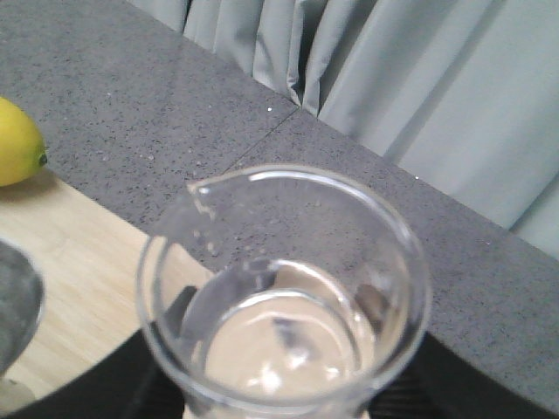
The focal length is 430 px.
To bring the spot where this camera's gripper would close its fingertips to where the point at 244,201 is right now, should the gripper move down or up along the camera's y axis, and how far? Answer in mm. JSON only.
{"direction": "up", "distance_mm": 32}

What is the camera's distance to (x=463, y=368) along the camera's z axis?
0.244 ft

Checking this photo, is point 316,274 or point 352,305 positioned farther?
point 316,274

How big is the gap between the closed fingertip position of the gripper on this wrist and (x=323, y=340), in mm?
12

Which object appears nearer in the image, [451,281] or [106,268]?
[106,268]

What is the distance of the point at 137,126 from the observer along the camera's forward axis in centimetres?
43.5

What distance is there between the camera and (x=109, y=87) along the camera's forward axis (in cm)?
46.2

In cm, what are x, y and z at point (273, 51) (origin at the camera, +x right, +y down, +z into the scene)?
(-1.2, -19.5, 56.1)

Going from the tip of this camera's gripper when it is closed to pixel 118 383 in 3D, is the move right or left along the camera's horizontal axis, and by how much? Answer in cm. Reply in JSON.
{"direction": "left", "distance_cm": 2.7}

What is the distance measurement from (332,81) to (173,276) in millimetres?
485

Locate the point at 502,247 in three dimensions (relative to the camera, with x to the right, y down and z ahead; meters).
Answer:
(0.265, 0.057, 0.520)

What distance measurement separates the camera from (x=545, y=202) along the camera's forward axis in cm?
53.4

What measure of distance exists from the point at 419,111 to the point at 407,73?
0.170 ft

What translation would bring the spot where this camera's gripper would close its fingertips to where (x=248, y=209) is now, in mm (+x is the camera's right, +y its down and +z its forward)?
(-10, -29, 4)

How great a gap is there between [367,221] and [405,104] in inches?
17.98

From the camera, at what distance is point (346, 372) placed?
0.101m

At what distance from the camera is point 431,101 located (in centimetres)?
54.5

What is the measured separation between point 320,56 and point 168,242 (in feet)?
1.503

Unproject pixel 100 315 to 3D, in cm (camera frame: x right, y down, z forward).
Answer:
(-11.3, 7.1, 26.6)

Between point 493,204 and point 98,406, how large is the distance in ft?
1.856

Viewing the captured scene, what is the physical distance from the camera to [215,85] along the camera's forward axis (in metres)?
0.547

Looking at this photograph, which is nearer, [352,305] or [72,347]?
[352,305]

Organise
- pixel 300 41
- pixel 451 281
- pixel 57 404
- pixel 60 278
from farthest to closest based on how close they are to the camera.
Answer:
1. pixel 300 41
2. pixel 451 281
3. pixel 60 278
4. pixel 57 404

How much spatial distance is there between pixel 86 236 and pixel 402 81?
16.15 inches

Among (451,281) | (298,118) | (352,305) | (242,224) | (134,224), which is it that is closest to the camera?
(352,305)

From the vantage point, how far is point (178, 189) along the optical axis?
1.282 feet

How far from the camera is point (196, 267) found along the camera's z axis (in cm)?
12.1
